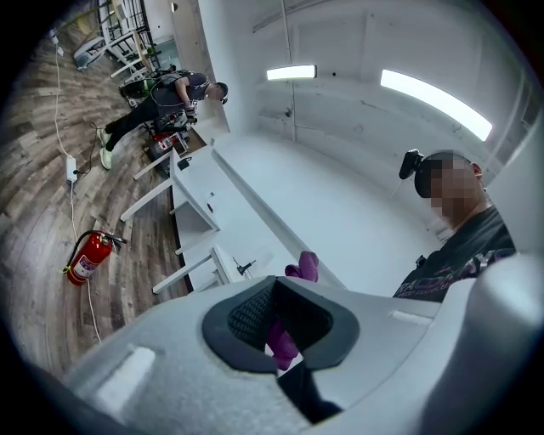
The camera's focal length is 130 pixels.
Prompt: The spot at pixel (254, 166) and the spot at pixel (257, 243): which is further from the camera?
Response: the spot at pixel (254, 166)

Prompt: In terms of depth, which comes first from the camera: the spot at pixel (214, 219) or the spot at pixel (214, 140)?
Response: the spot at pixel (214, 219)

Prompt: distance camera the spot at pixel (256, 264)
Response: around 1.39 metres

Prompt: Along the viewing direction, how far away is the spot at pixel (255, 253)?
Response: around 1.47 metres

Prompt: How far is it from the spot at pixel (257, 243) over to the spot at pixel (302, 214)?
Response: around 0.66 metres

